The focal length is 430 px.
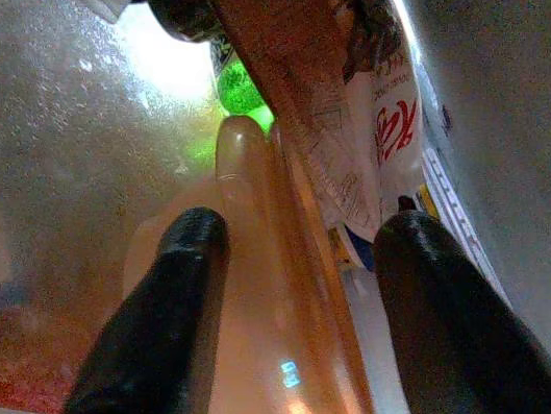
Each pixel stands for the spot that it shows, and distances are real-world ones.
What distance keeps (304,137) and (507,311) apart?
0.208 meters

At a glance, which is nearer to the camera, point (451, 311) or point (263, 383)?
point (451, 311)

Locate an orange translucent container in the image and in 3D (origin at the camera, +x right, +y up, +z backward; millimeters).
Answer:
[258, 320], at (-4, -29, -109)

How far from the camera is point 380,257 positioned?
3.80 inches

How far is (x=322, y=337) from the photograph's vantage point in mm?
112

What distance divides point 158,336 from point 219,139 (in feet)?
0.256

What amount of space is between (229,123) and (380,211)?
0.576ft

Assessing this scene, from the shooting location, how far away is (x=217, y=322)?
7.8 cm

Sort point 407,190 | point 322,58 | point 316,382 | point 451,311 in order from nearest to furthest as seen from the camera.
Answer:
1. point 451,311
2. point 316,382
3. point 322,58
4. point 407,190

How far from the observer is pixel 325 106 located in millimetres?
253

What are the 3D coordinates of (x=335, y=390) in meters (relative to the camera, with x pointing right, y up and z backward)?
(0.016, -0.047, -0.107)

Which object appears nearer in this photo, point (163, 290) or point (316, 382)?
point (163, 290)

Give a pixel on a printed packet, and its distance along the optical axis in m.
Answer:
[353, 142], 0.263 m

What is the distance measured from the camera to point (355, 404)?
4.11 inches

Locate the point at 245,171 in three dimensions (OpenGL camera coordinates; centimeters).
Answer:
(-0.8, 0.9, -11.4)

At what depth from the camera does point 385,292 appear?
0.095m

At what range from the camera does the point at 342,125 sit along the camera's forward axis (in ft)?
0.846

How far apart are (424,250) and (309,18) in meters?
0.186

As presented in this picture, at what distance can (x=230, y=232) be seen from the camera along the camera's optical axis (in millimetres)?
107
